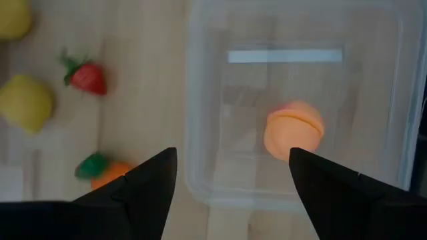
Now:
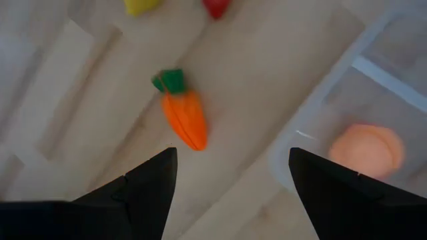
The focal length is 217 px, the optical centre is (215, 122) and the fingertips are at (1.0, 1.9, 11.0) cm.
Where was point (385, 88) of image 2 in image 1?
[270, 64]
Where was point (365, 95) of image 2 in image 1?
[260, 80]
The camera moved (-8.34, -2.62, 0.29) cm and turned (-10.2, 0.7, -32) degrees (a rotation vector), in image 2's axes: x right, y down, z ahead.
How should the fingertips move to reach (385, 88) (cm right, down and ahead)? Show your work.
In image 1: (270, 64)
Lens distortion: small
Corrected for the turn = (270, 64) rotated by (10.2, -0.7, 32) degrees = (304, 63)
Disparity in x = 304 - 385 = -81 px
Pixels from centre = 304 - 215 = 89 px
Depth = (focal length · move right - pixels from centre · move ahead) / disparity = (217 · (-8.34) - 89 · 0.29) / (-81) = (-1809.78 - 25.81) / (-81) = -1835.59 / (-81) = 22.7 cm
Right of the camera ≈ 18.1 cm
Down from the camera ≈ -3.6 cm
From the fingertips = (right, down, depth) - fingertips = (18.1, -3.6, 22.7) - (1.0, 1.9, 11.0) = (17.1, -5.5, 11.7) cm
Between the fingers? no
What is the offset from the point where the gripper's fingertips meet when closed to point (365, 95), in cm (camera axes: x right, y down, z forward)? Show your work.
In image 1: (260, 80)
Lens distortion: small
Corrected for the turn = (260, 80) rotated by (10.2, -0.7, 32) degrees = (286, 72)
Disparity in x = 286 - 365 = -79 px
Pixels from centre = 286 - 215 = 71 px
Depth = (focal length · move right - pixels from centre · move ahead) / disparity = (217 · (-8.34) - 71 · 0.29) / (-79) = (-1809.78 - 20.59) / (-79) = -1830.37 / (-79) = 23.2 cm
Right of the camera ≈ 16.4 cm
Down from the camera ≈ -2.9 cm
From the fingertips = (right, down, depth) - fingertips = (16.4, -2.9, 23.2) - (1.0, 1.9, 11.0) = (15.4, -4.8, 12.2) cm
Between the fingers? no
